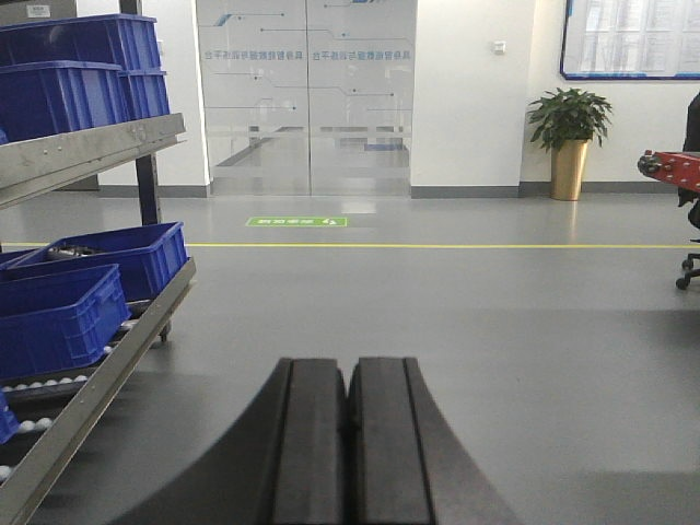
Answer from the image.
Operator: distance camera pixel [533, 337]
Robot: 7.1 feet.
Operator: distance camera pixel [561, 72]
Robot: 15.2 feet.
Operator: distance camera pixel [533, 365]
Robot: 6.4 feet.
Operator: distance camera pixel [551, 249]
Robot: 10.7 feet.
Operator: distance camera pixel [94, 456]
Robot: 4.8 feet.
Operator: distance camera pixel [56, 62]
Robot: 3.6 feet.
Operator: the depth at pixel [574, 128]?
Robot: 14.4 feet.
